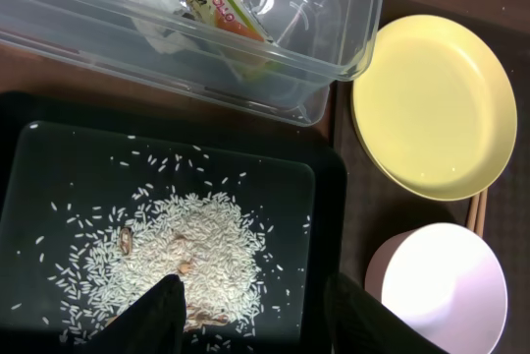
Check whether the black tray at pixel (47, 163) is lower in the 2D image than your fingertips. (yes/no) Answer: No.
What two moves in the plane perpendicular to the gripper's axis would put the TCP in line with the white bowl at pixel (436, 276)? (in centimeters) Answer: It's 17.6 cm to the right and 14.5 cm down in the gripper's frame.
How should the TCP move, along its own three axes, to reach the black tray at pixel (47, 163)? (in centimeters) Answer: In the gripper's frame, the offset from the fingertips to the black tray at pixel (47, 163) is 15.9 cm to the left, 2.7 cm down and 15.6 cm forward.
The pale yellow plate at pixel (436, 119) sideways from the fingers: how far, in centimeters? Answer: About 19.0 cm to the right.
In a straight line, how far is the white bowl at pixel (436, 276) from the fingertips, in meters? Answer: approx 0.278 m
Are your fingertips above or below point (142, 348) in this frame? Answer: The fingertips appear above point (142, 348) in the frame.
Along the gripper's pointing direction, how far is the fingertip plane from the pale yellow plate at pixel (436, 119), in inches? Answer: Around 9.8 in forward.
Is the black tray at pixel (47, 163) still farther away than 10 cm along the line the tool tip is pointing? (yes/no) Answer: Yes
